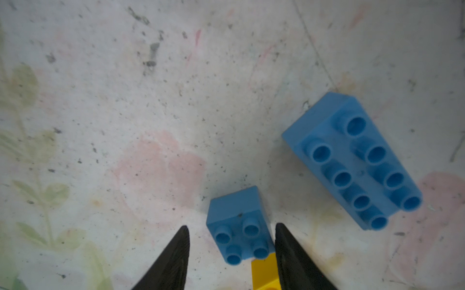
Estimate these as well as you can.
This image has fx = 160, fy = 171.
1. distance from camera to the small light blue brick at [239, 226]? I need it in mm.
89 millimetres
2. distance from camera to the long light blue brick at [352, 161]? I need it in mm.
77 millimetres
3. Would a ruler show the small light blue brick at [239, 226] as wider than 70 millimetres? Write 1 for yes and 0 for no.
0
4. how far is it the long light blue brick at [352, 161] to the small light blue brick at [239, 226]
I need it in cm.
6.5 centimetres
